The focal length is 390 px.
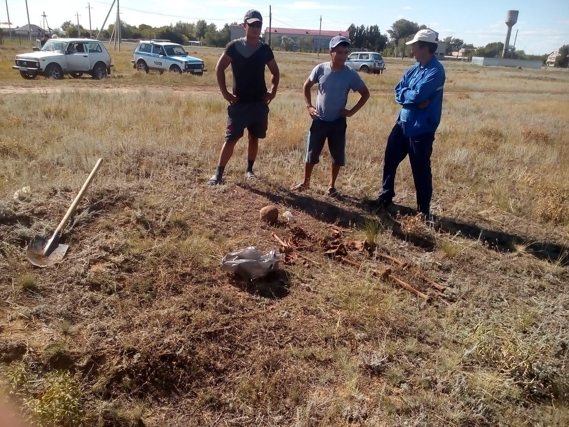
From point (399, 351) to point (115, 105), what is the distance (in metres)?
8.44

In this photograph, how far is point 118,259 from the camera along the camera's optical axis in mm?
3191

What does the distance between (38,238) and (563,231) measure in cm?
560

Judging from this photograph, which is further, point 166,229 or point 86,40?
point 86,40

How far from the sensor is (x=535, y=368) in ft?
8.04

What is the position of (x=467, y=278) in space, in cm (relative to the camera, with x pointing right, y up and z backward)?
(167, -59, -356)

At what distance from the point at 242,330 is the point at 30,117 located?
7.19 meters

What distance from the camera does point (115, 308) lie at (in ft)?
9.11

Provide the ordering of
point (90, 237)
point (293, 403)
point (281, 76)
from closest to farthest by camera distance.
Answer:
point (293, 403), point (90, 237), point (281, 76)

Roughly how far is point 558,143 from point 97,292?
9.99 m

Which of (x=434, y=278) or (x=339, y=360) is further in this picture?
(x=434, y=278)

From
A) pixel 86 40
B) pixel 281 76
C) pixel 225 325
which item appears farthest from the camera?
pixel 281 76

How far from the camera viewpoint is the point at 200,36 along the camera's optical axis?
7494 cm

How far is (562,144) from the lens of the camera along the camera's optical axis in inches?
346

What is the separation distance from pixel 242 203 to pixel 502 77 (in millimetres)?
36957

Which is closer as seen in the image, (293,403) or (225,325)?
(293,403)

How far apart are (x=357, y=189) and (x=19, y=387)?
4223 mm

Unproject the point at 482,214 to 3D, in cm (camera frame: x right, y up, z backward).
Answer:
(250, -1, -494)

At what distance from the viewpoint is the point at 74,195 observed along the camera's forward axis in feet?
13.1

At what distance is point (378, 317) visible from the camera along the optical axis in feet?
9.50

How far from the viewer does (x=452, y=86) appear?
74.5 ft

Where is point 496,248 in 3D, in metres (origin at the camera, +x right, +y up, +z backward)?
(2.27, -0.37, -4.18)

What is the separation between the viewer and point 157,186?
4.69 metres
